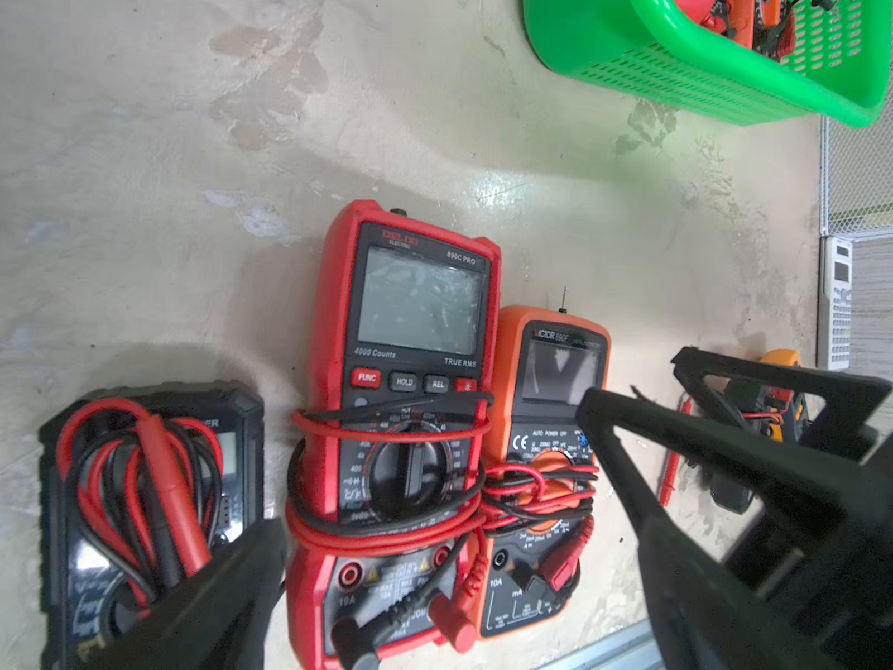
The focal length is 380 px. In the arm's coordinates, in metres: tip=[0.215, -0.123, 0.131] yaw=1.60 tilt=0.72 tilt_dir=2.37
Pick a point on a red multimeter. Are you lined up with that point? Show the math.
Red multimeter: at (410, 325)
Where the gripper would land if it went straight down: (379, 463)
Gap right in the picture: about 0.015 m
Gap up in the picture: about 0.052 m
Picture right, in the arm's axes = (cos(yaw), sin(yaw)) = (cos(1.60), sin(1.60)) = (-0.029, 1.000)
Picture up, in the arm's axes = (-sin(yaw), cos(yaw)) = (-1.000, -0.029)
Move = gap right * picture right + gap up * picture up = 0.015 * (-0.029, 1.000) + 0.052 * (-1.000, -0.029) = (-0.052, 0.013) m
Goal = tip + move = (0.215, -0.123) + (-0.052, 0.013) = (0.163, -0.110) m
Distance to move = sqrt((-0.052)^2 + 0.013^2) = 0.054 m
Lined up (within 0.02 m)? 0.054 >= 0.02, so no
